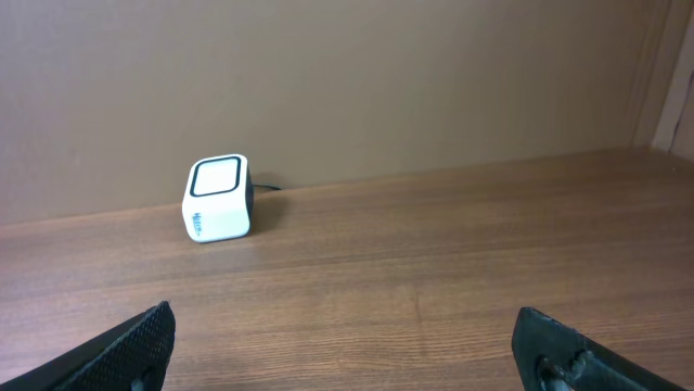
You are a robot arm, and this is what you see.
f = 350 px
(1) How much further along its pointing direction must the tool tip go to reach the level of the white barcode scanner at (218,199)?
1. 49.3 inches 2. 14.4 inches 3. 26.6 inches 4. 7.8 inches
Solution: 2.
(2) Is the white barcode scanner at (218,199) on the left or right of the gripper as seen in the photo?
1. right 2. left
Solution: 2.
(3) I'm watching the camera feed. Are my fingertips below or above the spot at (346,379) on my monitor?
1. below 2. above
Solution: 2.
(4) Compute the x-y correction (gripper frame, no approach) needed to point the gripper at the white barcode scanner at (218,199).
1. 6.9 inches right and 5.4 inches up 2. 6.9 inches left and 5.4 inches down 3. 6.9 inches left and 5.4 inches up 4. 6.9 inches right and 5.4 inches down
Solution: 2.
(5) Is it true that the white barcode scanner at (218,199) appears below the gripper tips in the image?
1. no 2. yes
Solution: 1.
